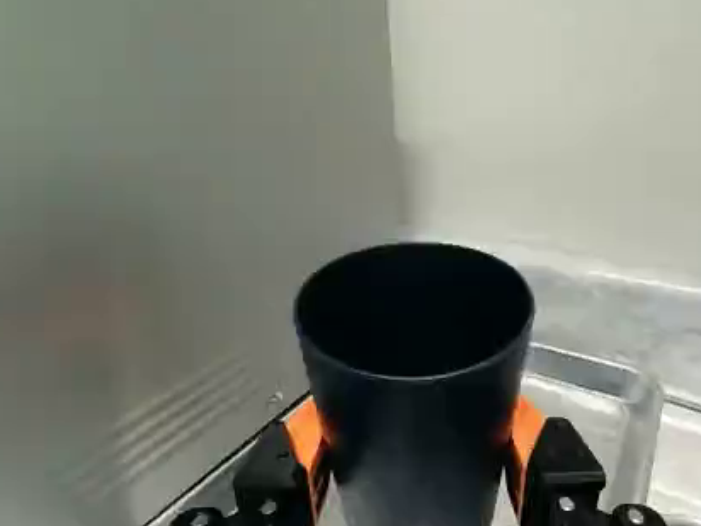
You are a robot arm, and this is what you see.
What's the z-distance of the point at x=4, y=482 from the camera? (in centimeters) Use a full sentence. The point at x=4, y=482 appears at a camera distance of 17.6 centimeters.
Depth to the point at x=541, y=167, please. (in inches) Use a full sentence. From the lens, the point at x=541, y=167 is about 13.7 inches away.
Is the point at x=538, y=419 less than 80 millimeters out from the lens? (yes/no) No.
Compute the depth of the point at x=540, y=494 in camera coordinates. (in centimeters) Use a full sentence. The distance from the camera to the point at x=540, y=494 is 10.8 centimeters.
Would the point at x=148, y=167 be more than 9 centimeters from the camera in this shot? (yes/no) Yes.
